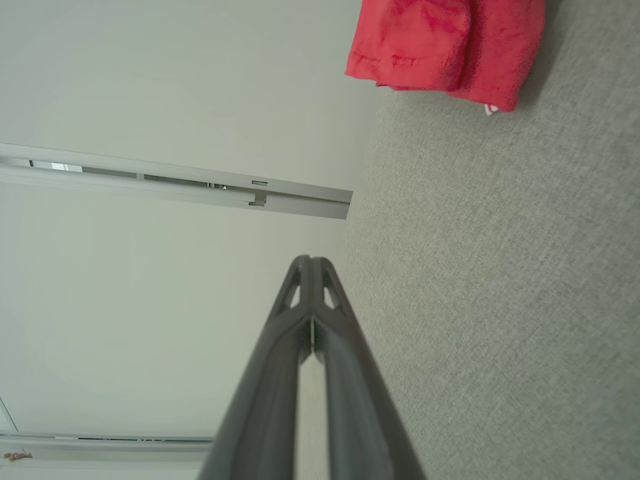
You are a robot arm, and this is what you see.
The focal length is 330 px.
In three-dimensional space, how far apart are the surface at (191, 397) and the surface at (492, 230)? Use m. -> 0.73 meters
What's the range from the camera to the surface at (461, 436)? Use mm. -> 193 millimeters
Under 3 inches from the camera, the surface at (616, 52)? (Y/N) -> N
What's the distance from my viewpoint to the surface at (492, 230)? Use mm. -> 184 millimeters
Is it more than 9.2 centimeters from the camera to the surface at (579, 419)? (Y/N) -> Y
